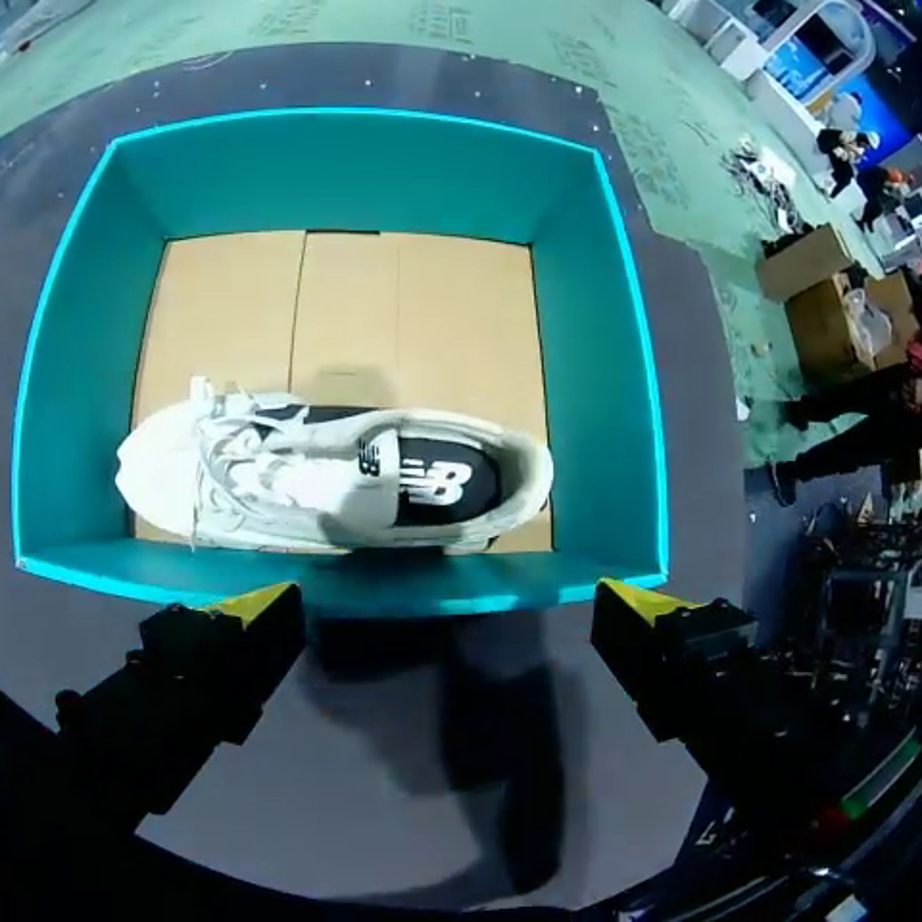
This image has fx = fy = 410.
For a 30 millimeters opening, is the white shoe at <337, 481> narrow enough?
no
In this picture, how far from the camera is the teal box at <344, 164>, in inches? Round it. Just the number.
10
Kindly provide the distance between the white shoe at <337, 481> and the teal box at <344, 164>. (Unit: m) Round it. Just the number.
0.23
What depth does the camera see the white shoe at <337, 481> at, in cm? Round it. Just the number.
21
